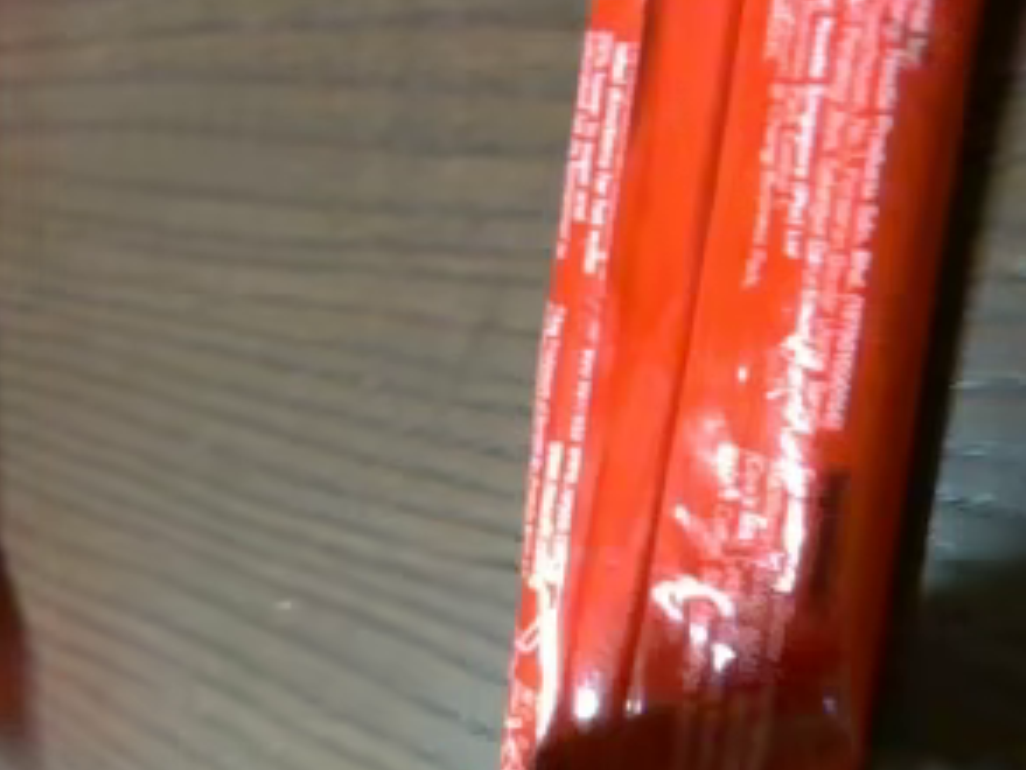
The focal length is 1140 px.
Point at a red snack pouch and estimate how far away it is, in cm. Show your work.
Pixel: (744, 295)
Edges: (539, 391), (909, 449)
Size in the image = √((909 − 539)² + (449 − 391)²) = 375 px
True size ≈ 2.8 cm
Depth = focal length × true size / size in the image = 1140 × 2.8 / 375 = 8.5 cm
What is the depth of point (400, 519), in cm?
11.8
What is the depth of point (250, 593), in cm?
13.6
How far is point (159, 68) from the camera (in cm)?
13.4
